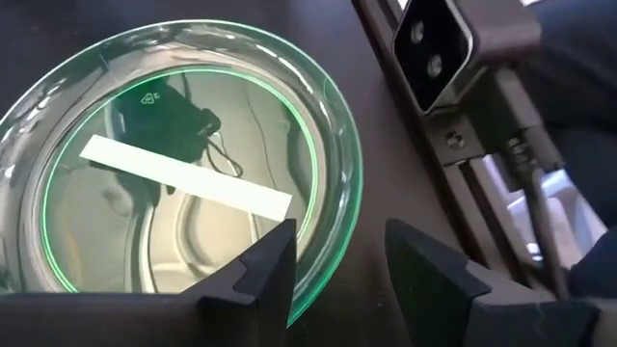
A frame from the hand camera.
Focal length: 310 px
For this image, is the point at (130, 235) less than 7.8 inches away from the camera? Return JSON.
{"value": true}
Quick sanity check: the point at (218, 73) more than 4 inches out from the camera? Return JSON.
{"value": true}
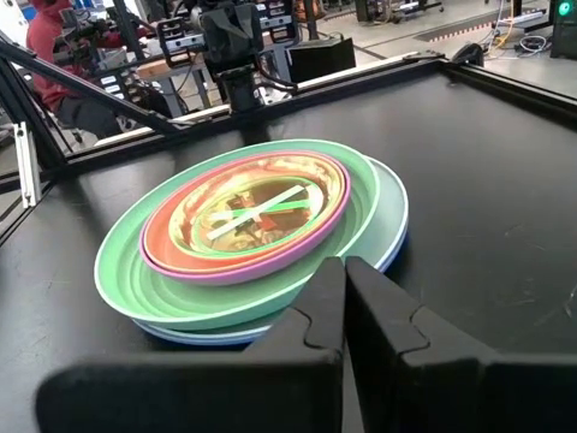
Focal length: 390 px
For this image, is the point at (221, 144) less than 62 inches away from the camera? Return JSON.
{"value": true}
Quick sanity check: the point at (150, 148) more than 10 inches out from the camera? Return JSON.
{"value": true}
